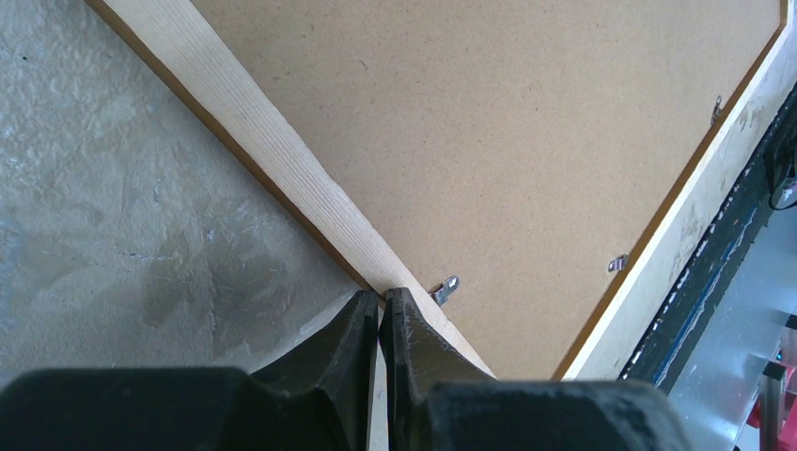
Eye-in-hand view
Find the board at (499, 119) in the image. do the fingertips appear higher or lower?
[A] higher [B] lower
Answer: [B] lower
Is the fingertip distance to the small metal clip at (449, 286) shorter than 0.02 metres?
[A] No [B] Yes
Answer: [A] No
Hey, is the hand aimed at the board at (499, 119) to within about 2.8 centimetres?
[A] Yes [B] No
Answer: [B] No
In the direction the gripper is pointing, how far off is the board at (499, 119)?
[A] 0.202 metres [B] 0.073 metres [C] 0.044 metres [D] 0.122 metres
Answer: [B] 0.073 metres
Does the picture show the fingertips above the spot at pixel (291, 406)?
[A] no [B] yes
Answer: [B] yes
